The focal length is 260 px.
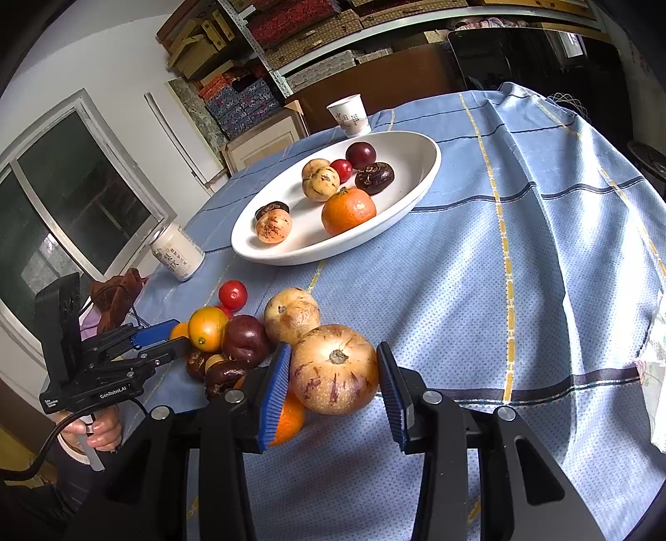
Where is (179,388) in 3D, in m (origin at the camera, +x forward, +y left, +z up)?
(0.208, 0.155, -0.105)

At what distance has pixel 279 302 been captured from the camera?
17.9cm

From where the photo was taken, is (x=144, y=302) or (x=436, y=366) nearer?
(x=436, y=366)

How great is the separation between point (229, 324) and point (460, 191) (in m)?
0.23

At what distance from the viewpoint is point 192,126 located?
1268mm

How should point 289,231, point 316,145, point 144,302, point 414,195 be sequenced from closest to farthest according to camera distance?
point 414,195 < point 289,231 < point 144,302 < point 316,145

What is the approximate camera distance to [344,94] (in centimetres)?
104.6

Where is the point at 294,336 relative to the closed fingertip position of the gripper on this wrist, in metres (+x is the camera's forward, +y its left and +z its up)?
(0.034, 0.027, 0.002)

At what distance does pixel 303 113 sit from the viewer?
116.8 cm

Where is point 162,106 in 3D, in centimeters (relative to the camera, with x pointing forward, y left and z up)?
(104.1, 108.1, 111.6)

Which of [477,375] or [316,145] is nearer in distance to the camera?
[477,375]

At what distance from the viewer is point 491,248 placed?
156mm

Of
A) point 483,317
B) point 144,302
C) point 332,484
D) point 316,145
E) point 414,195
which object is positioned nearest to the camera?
point 332,484

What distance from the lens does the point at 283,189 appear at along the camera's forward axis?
36.2 cm

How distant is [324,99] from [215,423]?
1448 millimetres

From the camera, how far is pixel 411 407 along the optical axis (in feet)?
0.24

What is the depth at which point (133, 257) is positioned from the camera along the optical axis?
1.09m

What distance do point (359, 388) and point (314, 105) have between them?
56.85 inches

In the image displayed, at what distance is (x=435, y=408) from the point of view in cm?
7.0

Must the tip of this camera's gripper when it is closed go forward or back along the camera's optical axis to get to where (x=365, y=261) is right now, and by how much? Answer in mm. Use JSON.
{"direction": "forward", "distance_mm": 79}

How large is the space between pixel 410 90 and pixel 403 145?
1.02 metres

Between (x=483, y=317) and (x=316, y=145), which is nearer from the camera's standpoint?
(x=483, y=317)

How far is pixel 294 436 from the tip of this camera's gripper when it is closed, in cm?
6.1

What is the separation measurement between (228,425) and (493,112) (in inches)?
18.76

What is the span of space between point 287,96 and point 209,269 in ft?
4.27

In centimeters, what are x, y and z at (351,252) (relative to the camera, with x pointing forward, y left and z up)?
(22.4, -1.4, 2.7)

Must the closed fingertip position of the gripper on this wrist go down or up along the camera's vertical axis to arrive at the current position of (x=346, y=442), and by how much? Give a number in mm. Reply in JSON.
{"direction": "down", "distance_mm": 50}
